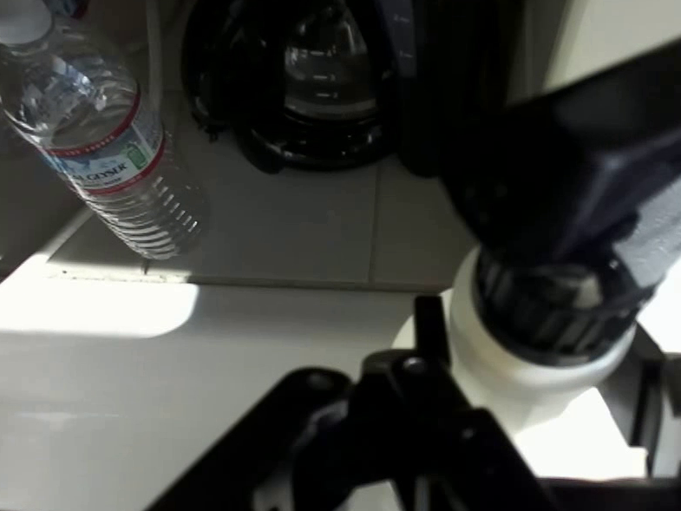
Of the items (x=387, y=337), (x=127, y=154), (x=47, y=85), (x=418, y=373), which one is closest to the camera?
(x=418, y=373)

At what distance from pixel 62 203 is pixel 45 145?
16.2cm

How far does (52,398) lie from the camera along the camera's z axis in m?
0.618

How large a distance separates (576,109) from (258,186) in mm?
386

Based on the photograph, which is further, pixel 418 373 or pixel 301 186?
pixel 301 186

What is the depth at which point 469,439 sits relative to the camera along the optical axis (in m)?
0.094

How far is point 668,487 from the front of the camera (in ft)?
0.297

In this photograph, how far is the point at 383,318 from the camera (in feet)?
1.362

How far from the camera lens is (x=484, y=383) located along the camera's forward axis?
0.143 meters

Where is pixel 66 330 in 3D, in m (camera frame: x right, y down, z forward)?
(-0.180, 0.051, 0.440)

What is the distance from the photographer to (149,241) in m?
0.421

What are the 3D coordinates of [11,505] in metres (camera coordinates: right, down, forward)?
(-0.308, 0.237, 0.627)

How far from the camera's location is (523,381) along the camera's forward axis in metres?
0.135

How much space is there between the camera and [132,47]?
0.500m

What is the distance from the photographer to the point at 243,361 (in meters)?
0.440

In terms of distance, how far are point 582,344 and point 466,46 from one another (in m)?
0.247

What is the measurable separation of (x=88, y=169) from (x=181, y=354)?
151 mm

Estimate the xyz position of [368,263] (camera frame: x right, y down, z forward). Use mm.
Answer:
(19, 5, 432)

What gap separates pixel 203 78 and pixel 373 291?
0.167 meters

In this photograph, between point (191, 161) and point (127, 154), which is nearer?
point (127, 154)

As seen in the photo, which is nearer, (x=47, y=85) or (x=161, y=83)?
(x=47, y=85)

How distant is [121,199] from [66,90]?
7.2 centimetres

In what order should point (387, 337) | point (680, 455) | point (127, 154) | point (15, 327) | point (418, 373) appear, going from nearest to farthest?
point (680, 455)
point (418, 373)
point (127, 154)
point (387, 337)
point (15, 327)
